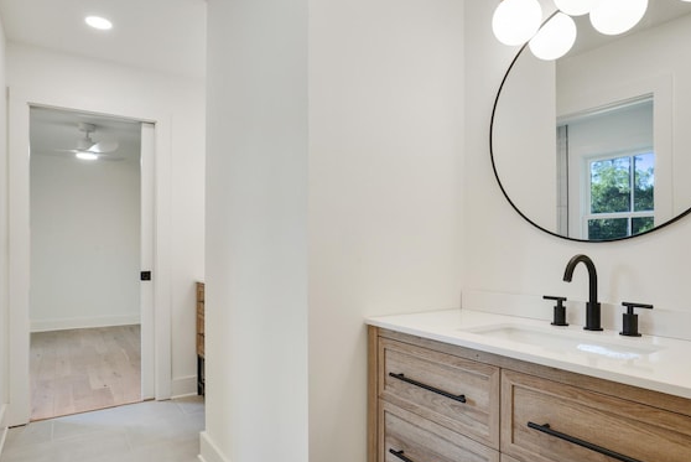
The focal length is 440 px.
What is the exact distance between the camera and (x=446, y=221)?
1823 mm

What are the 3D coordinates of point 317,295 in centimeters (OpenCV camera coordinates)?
(-9, 22, 145)

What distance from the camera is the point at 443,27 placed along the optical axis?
1.85 meters

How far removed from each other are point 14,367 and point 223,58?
7.84ft

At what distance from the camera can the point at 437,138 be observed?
5.93 feet

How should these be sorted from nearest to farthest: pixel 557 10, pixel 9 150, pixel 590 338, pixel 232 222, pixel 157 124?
1. pixel 590 338
2. pixel 557 10
3. pixel 232 222
4. pixel 9 150
5. pixel 157 124

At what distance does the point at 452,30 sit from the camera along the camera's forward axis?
189 cm

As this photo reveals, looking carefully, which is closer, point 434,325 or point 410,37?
point 434,325

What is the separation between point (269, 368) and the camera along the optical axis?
1681 mm

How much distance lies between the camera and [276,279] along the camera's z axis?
1.63m

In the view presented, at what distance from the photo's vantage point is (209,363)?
231 centimetres

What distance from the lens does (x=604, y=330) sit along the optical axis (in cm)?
139

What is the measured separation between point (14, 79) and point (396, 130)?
2743 mm

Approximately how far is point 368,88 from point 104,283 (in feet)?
19.1

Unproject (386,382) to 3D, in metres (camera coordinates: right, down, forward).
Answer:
(0.14, 0.52, 1.51)

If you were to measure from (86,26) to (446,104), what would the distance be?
2314 millimetres

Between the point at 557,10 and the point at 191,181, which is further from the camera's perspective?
the point at 191,181

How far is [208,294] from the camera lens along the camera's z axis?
2.35 m

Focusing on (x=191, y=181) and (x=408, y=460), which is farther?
(x=191, y=181)

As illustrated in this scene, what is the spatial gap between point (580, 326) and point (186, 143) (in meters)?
3.03

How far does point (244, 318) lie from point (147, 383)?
1916mm

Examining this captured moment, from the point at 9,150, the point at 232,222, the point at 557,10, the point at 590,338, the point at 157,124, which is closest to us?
the point at 590,338

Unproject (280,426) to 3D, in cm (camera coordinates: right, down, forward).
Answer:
(-24, 72, 160)
